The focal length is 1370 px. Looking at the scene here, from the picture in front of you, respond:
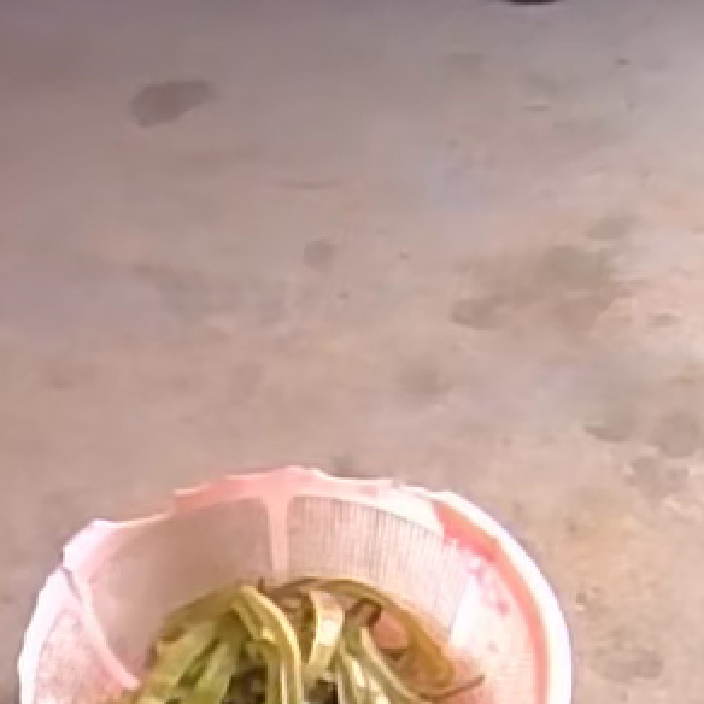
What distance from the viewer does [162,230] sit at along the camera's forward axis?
1.210 m

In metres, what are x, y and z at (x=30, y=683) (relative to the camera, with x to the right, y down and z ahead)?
(-0.167, 0.172, 0.712)

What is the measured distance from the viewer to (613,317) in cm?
109.6

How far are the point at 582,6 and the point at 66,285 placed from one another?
27.06 inches

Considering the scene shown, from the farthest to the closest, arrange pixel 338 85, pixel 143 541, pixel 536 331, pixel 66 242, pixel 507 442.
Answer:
pixel 338 85 → pixel 66 242 → pixel 536 331 → pixel 507 442 → pixel 143 541

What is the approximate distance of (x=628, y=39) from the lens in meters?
1.432

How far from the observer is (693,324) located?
1.082m

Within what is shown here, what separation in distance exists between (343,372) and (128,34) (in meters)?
0.566

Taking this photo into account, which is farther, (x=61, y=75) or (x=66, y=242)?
(x=61, y=75)

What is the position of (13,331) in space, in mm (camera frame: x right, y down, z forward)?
(-265, -16, 1072)

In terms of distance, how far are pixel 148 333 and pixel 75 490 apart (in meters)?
0.176

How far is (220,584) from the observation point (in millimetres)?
848

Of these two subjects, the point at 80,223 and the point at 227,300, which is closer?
the point at 227,300

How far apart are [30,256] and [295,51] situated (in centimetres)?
38.7

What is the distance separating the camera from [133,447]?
3.222 feet

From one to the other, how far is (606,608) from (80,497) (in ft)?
1.192

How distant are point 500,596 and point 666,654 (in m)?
0.135

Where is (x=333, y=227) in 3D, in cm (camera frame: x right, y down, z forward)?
(-1.6, -11.0, 121.1)

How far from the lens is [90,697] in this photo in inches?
31.17

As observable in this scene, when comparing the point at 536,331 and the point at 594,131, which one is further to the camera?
the point at 594,131

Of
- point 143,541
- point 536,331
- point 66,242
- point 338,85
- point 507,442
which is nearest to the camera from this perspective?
point 143,541

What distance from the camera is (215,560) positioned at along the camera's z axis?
84.1 cm

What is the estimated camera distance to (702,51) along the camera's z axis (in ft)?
4.644
